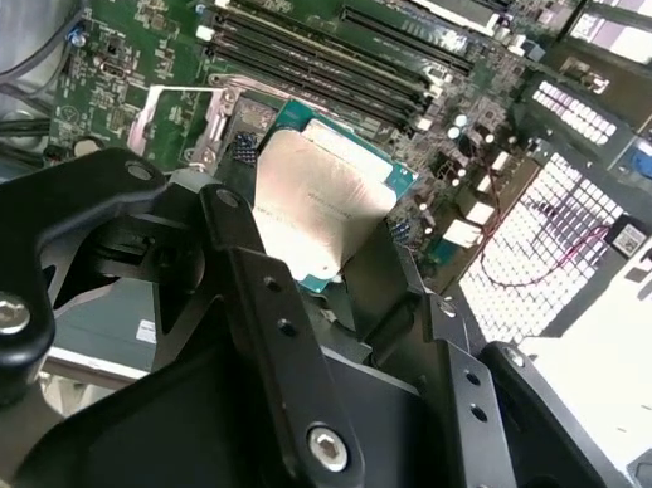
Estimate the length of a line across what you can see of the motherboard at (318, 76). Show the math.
Real span ≈ 29.8 cm
Endpoints: (64, 76), (528, 76)
Span in the image = 528 − 64 = 464 px
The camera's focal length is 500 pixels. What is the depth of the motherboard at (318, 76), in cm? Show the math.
Depth = focal length × real span ÷ span in the image = 500 × 29.8 ÷ 464 = 32.1 cm
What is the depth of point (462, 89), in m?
0.324
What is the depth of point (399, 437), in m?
0.078
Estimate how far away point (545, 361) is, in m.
0.266
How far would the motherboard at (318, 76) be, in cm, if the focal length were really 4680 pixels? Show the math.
Depth = focal length × real span ÷ span in the image = 4680 × 29.8 ÷ 464 = 300.6 cm
